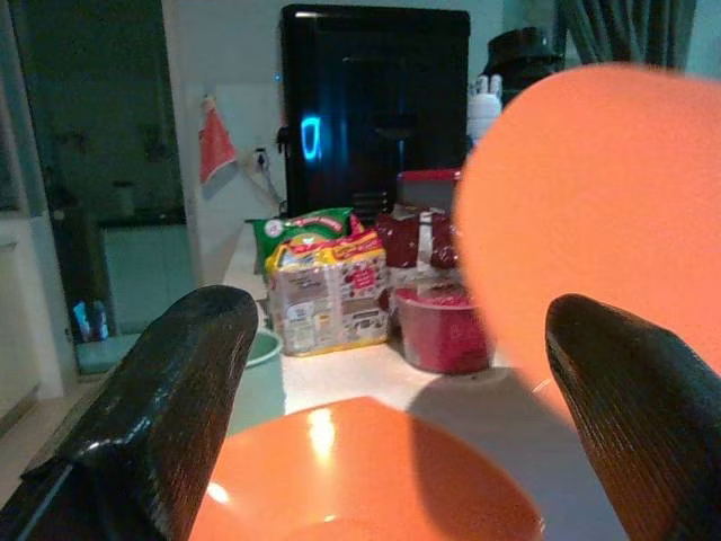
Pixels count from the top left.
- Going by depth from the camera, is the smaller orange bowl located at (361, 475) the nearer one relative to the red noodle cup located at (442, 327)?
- Yes
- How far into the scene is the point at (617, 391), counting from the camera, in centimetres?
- 7.5 centimetres
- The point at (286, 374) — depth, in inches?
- 20.2 inches
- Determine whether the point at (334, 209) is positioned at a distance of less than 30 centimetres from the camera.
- No
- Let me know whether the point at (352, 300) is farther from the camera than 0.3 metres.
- Yes
